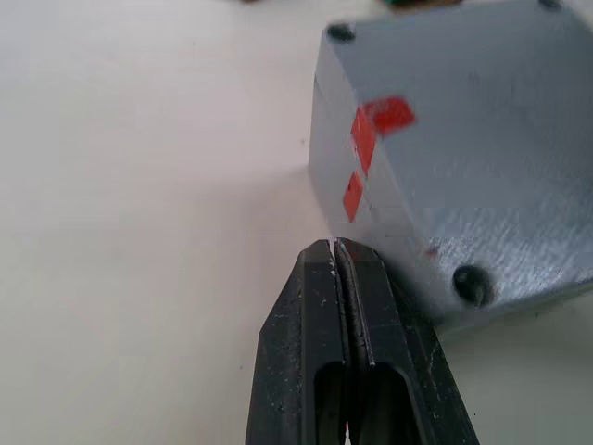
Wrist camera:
camera depth of the spot at pixel 296,338:
6.3 cm
the lid at 463,139 distance from viewpoint:
7.3 cm
the spot at pixel 465,97 range from camera:
7.7 cm
d(the spot at pixel 489,245, the lid at 463,139):
2.2 cm
camera proximity the spot at pixel 316,95 vs the spot at pixel 543,178:
the spot at pixel 543,178
depth reading for the spot at pixel 534,203:
6.8 cm
measured depth of the spot at pixel 489,245:
6.5 cm
